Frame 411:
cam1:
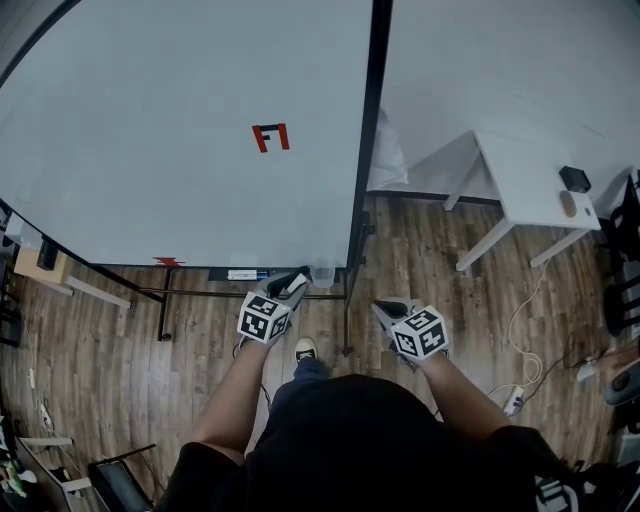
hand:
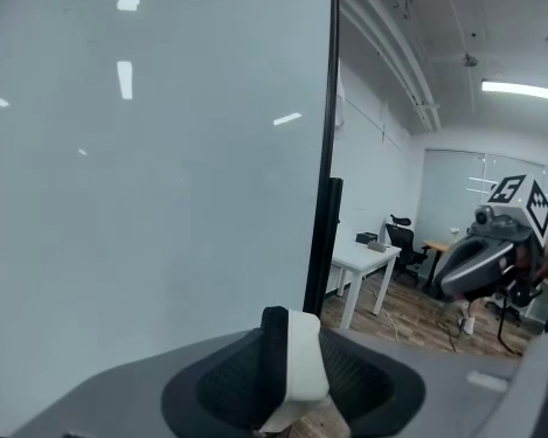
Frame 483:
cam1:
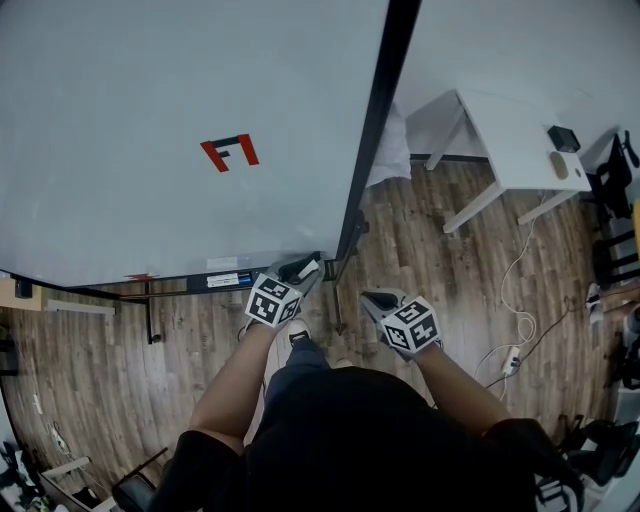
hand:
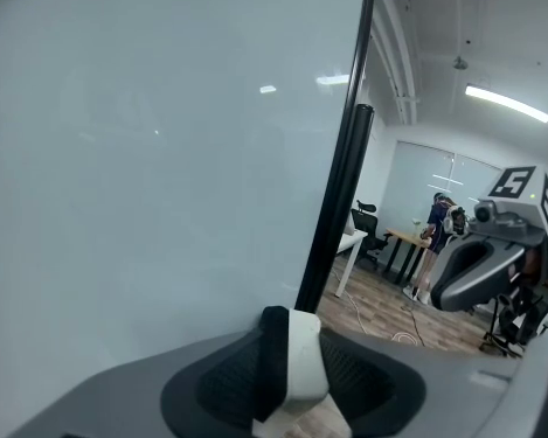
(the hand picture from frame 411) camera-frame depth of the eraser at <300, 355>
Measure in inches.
The scene depth at the eraser at <300, 355> is 3.1 in.
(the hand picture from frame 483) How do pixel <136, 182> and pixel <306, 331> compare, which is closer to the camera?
In the comparison between pixel <136, 182> and pixel <306, 331>, the closer to the camera is pixel <136, 182>.
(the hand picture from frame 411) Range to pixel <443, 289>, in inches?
Relative to the camera, pixel <443, 289> sits at a depth of 5.4 in.
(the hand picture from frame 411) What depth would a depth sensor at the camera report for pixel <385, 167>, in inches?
Seen from the camera, pixel <385, 167> lies at a depth of 86.8 in.
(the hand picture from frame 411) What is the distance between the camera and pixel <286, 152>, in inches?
The estimated depth of pixel <286, 152> from the camera is 7.7 in.
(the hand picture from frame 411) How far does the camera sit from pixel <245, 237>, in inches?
The distance between the lens and pixel <245, 237> is 7.1 in.
